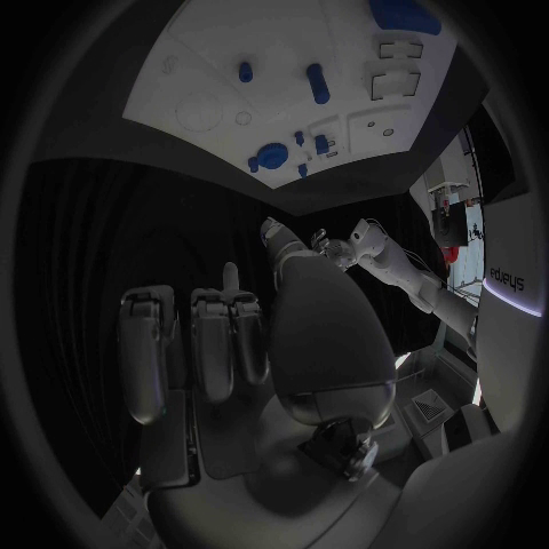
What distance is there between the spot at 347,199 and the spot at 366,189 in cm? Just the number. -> 11.9
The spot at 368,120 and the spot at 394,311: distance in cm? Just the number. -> 135.1
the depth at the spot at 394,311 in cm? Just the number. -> 106.5
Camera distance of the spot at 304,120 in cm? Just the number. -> 19.5
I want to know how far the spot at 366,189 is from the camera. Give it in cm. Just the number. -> 49.7
